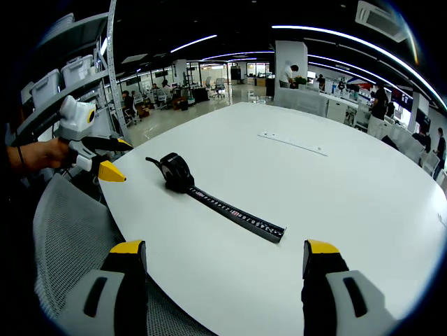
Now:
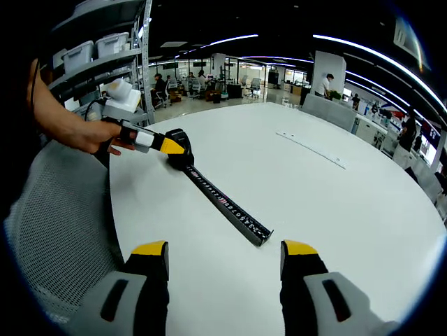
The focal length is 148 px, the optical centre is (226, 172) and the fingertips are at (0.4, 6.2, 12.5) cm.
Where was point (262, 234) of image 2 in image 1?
[278, 233]
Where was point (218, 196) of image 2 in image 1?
[230, 210]
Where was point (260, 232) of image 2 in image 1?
[276, 231]
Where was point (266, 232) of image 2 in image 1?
[281, 230]
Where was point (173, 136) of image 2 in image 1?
[170, 163]
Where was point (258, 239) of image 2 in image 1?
[276, 237]
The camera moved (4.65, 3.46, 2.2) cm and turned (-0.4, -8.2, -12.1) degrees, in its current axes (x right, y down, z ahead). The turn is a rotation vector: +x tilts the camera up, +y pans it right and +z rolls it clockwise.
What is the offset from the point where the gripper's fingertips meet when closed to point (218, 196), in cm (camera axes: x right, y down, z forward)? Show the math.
Match in image 1: (230, 210)
Lens distortion: small
Corrected for the turn = (230, 210) rotated by (0.4, 8.2, 12.1) degrees = (243, 212)
Parallax in x = 243 - 218 = 25 px
Pixels from centre = 243 - 226 = 17 px
Depth = (focal length * move right - pixels from centre * move ahead) / parallax = (148 * 4.65 - 17 * 2.2) / 25 = (688.2 - 37.4) / 25 = 650.8 / 25 = 26.0 cm
Right of the camera = (x - centre x) * depth / focal length = (218 - 226) * 26.0 / 148 = -1.4 cm
Down from the camera = (y - centre y) * depth / focal length = (196 - 172) * 26.0 / 148 = 4.2 cm
Offset = (right, down, depth) - fingertips = (-1.4, 4.2, 26.0) - (0.4, 6.2, 12.5) = (-1.8, -2.0, 13.5) cm
Would closing now pinch that exact spot? no
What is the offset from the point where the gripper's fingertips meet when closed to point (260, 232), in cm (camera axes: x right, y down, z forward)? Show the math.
Match in image 1: (276, 231)
Lens distortion: small
Corrected for the turn = (276, 231) rotated by (0.4, 8.2, 12.1) degrees = (286, 245)
Parallax in x = 286 - 260 = 26 px
Pixels from centre = 286 - 226 = 60 px
Depth = (focal length * move right - pixels from centre * move ahead) / parallax = (148 * 4.65 - 60 * 2.2) / 26 = (688.2 - 132) / 26 = 556.2 / 26 = 21.4 cm
Right of the camera ≈ 5.5 cm
Down from the camera ≈ 9.3 cm
Offset = (right, down, depth) - fingertips = (5.5, 9.3, 21.4) - (0.4, 6.2, 12.5) = (5.1, 3.1, 8.9) cm
Would closing now pinch that exact spot? no
